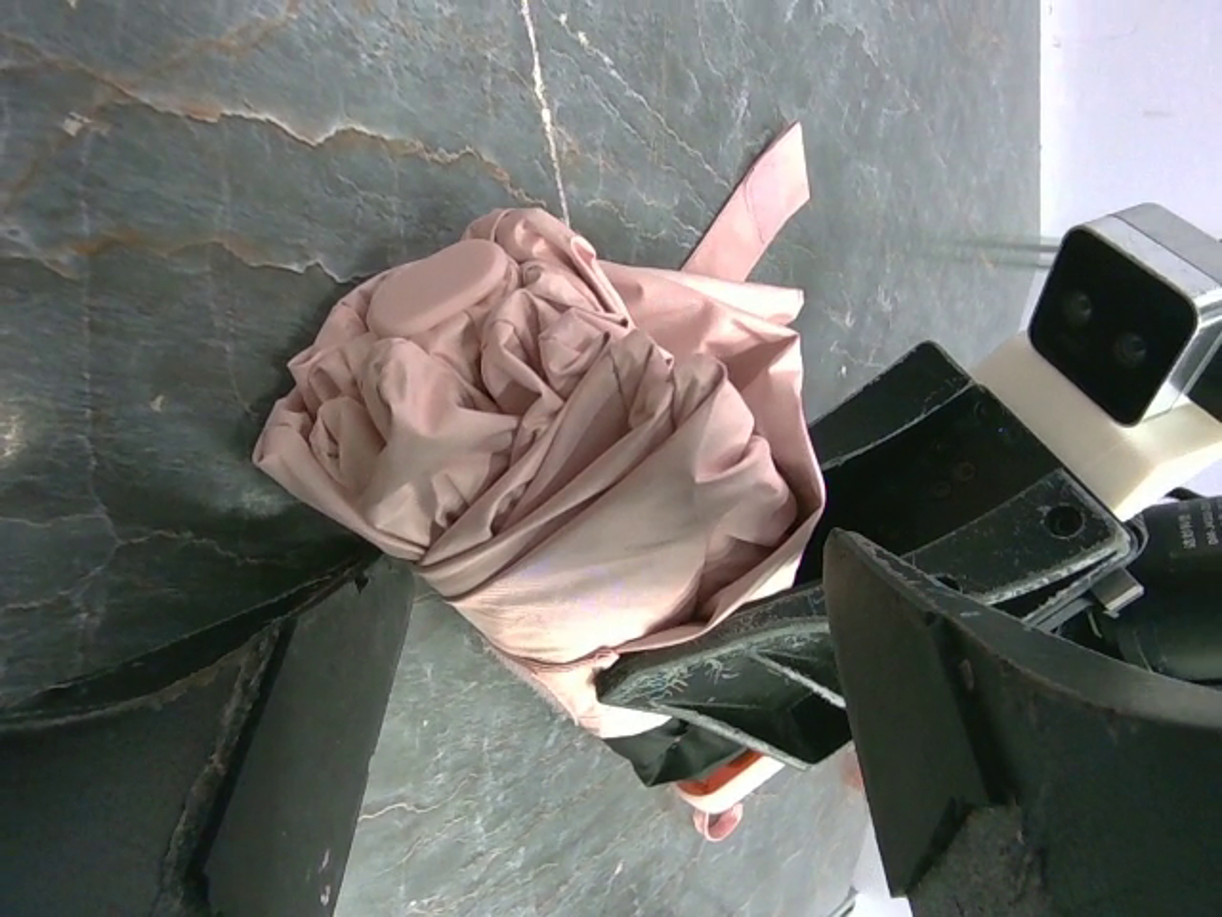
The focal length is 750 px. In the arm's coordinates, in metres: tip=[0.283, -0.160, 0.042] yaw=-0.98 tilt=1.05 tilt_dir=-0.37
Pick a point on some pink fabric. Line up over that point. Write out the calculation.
Pink fabric: pixel (562, 428)
Where the gripper would land: (478, 516)
Offset right in the image ≈ -0.022 m, ignoring height (the point only appears right of the landing spot because of the viewpoint)
Offset up in the image ≈ 0.034 m
Image right, in the arm's axes = (cos(yaw), sin(yaw)) = (cos(-0.98), sin(-0.98)) = (0.557, -0.830)
Image up, in the arm's axes = (-sin(yaw), cos(yaw)) = (0.830, 0.557)
Move = offset right * image right + offset up * image up = -0.022 * (0.557, -0.830) + 0.034 * (0.830, 0.557) = (0.016, 0.037) m
Goal = tip + move = (0.283, -0.160) + (0.016, 0.037) = (0.299, -0.123) m
Distance to move = sqrt(0.016^2 + 0.037^2) = 0.040 m
Lined up before the move (within 0.02 m)? 0.040 >= 0.02, so no
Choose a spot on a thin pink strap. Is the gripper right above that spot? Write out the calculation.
Thin pink strap: pixel (774, 190)
Where the gripper would land: (478, 516)
Offset right in the image ≈ 0.136 m
Offset up in the image ≈ 0.070 m
Image right, in the arm's axes = (cos(yaw), sin(yaw)) = (cos(-0.98), sin(-0.98)) = (0.557, -0.830)
Image up, in the arm's axes = (-sin(yaw), cos(yaw)) = (0.830, 0.557)
Move = offset right * image right + offset up * image up = 0.136 * (0.557, -0.830) + 0.070 * (0.830, 0.557) = (0.134, -0.074) m
Goal = tip + move = (0.283, -0.160) + (0.134, -0.074) = (0.417, -0.234) m
Distance to move = sqrt(0.134^2 + (-0.074)^2) = 0.153 m
Lined up (within 0.02 m)? 0.153 >= 0.02, so no
